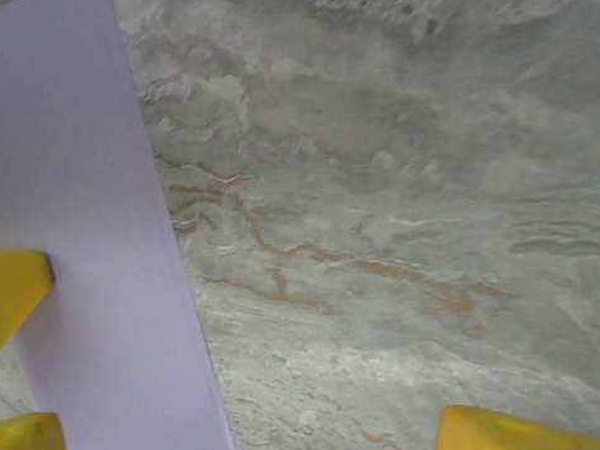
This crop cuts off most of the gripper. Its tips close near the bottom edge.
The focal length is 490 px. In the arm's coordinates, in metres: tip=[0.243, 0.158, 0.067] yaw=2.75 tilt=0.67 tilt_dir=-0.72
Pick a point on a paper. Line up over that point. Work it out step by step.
Paper: at (31, 80)
Going straight down, the gripper lands at: (366, 337)
Error right in the picture: about -0.141 m
Error up in the picture: about 0.078 m
Picture right, in the arm's axes = (cos(yaw), sin(yaw)) = (cos(2.75), sin(2.75)) = (-0.924, 0.382)
Picture up, in the arm's axes = (-sin(yaw), cos(yaw)) = (-0.382, -0.924)
Move = error right * picture right + error up * picture up = -0.141 * (-0.924, 0.382) + 0.078 * (-0.382, -0.924) = (0.100, -0.126) m
Target = tip + move = (0.243, 0.158) + (0.100, -0.126) = (0.343, 0.032) m
Length of the move = sqrt(0.100^2 + (-0.126)^2) = 0.161 m
Lined up to begin with (within 0.02 m)? 0.161 >= 0.02, so no
